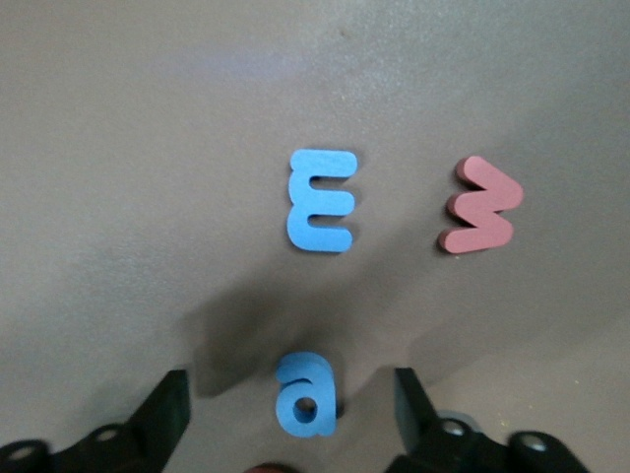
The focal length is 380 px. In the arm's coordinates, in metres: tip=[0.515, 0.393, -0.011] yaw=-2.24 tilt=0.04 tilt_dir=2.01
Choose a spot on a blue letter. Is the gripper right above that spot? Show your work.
Blue letter: pixel (309, 163)
Spot straight below the gripper: (291, 376)
Gap right in the picture ≈ 0.009 m
Gap up in the picture ≈ 0.090 m
Picture right, in the arm's axes = (cos(yaw), sin(yaw)) = (cos(-2.24), sin(-2.24)) = (-0.620, -0.784)
Picture up, in the arm's axes = (-sin(yaw), cos(yaw)) = (0.784, -0.620)
Move = gap right * picture right + gap up * picture up = 0.009 * (-0.620, -0.784) + 0.090 * (0.784, -0.620) = (0.065, -0.063) m
Target = tip + move = (0.515, 0.393) + (0.065, -0.063) = (0.580, 0.330) m
Length of the move = sqrt(0.065^2 + (-0.063)^2) = 0.091 m
Lined up (within 0.02 m)? 0.091 >= 0.02, so no
